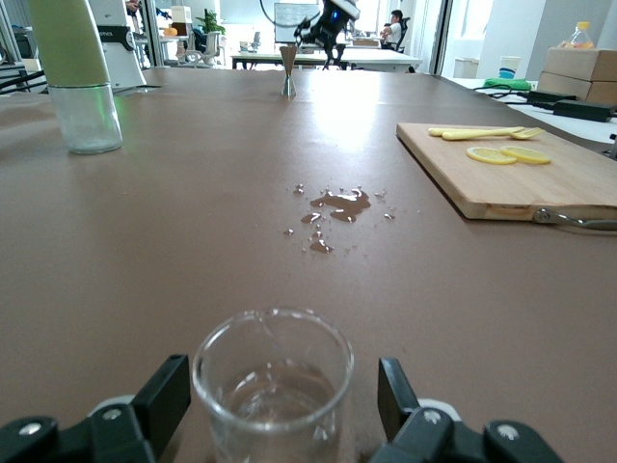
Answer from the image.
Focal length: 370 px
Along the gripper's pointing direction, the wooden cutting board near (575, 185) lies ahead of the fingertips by 9 inches.
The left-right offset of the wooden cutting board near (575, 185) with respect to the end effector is 11 inches right.
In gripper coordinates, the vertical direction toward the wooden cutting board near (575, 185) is up.
